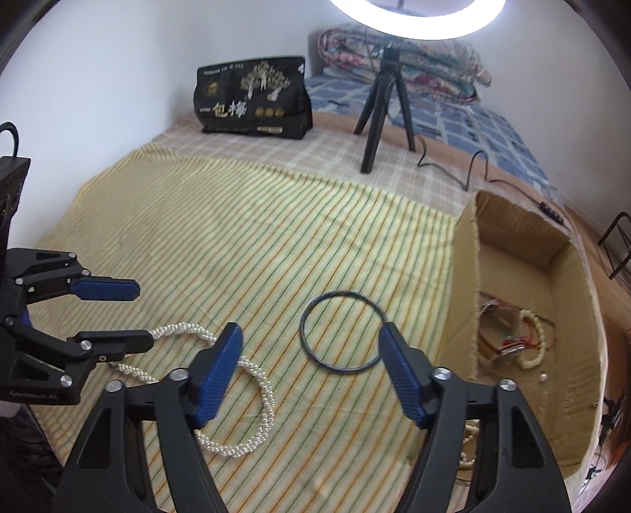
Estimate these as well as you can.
<question>So how far away from us is the black printed bag at (252, 98) in this picture in mm?</question>
<answer>348 millimetres.</answer>
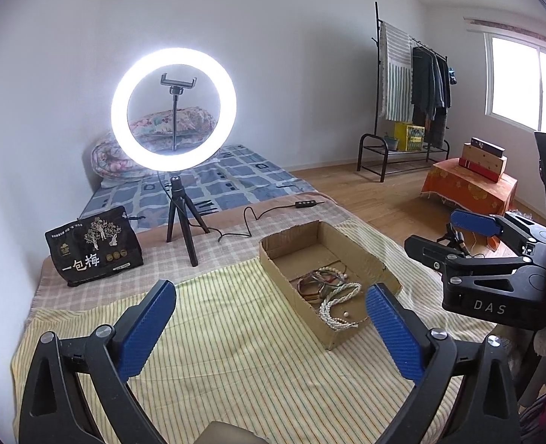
<question>So how far away from us is the spot at pixel (398, 86) in this picture in mm?</question>
<answer>1608 millimetres.</answer>
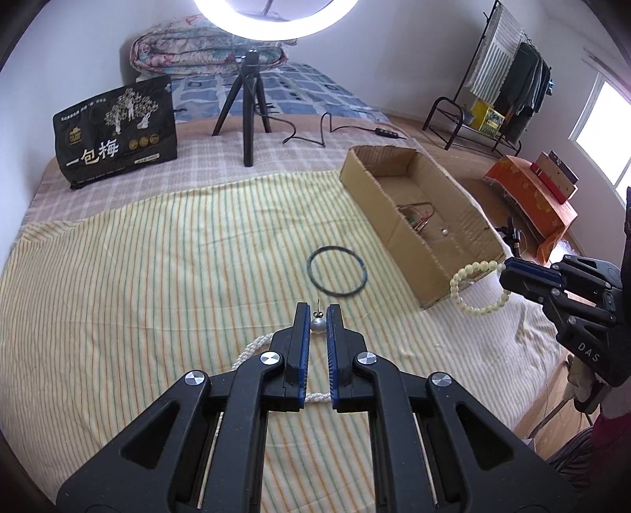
<question>So how far away from us is the small silver pearl earring at (317, 324) in this picture in mm?</question>
<answer>123 millimetres.</answer>
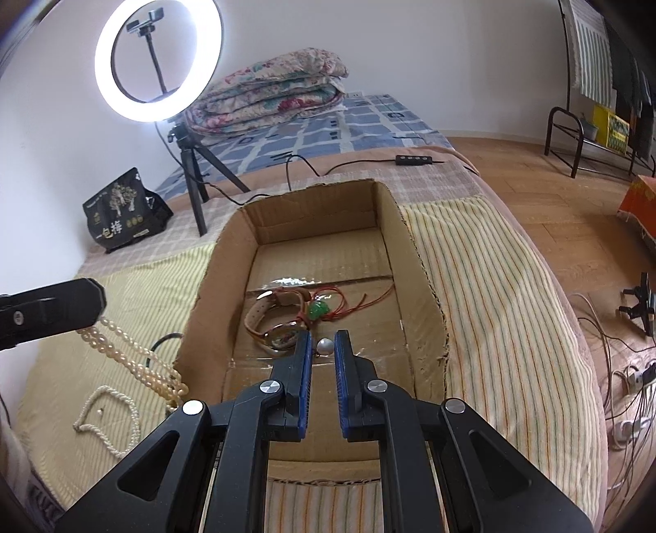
<question>So how far away from us is the black bag at (123, 213) in this picture in mm?</question>
<answer>413 millimetres.</answer>
